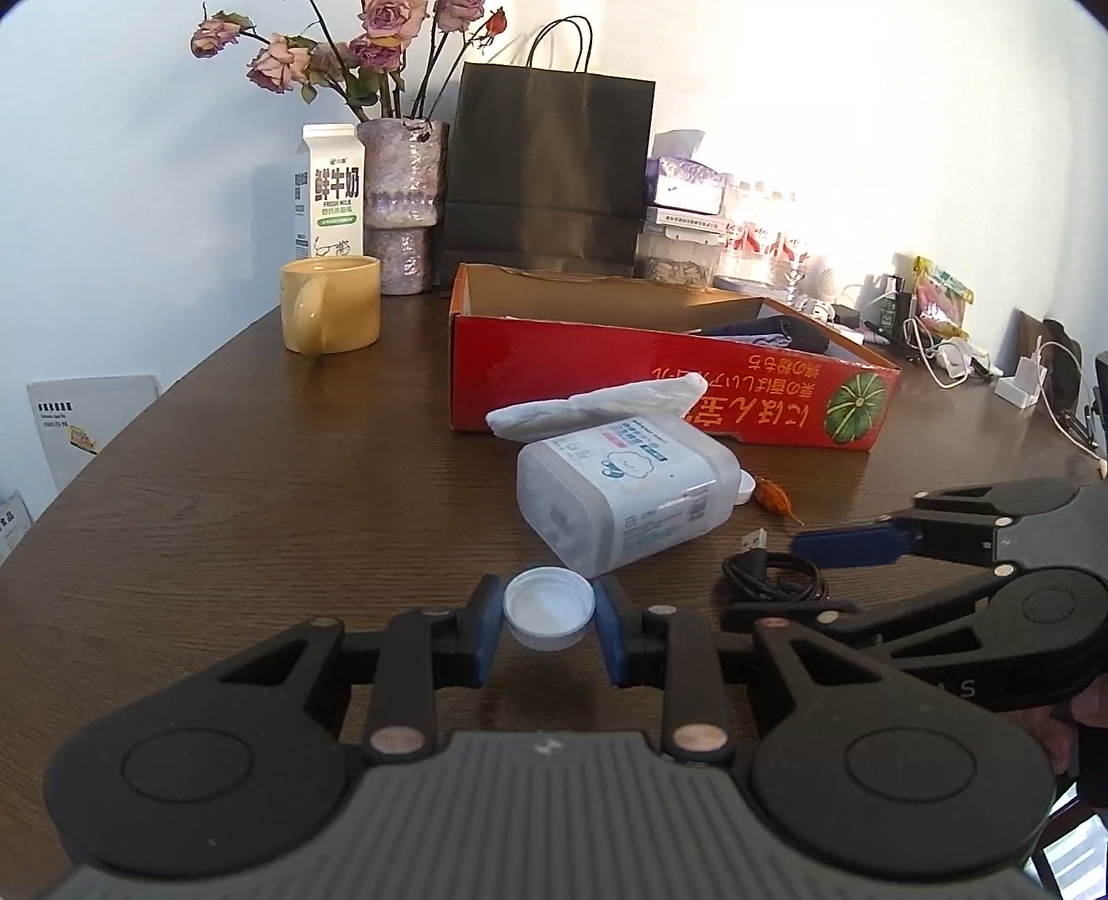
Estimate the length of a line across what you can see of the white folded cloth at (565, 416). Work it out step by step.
Real span ≈ 11.0 cm
Edges: (491, 429), (704, 392)
Span in the image = √((704 - 491)² + (429 - 392)²) = 216 px
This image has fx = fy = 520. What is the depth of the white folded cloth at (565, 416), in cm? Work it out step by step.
Depth = focal length · real span / span in the image = 520 · 11.0 / 216 = 26.5 cm
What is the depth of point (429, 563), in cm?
21.3
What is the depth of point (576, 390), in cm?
30.1
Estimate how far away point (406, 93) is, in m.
0.542
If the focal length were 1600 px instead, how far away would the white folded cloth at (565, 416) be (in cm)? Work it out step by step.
Depth = focal length · real span / span in the image = 1600 · 11.0 / 216 = 81.5 cm
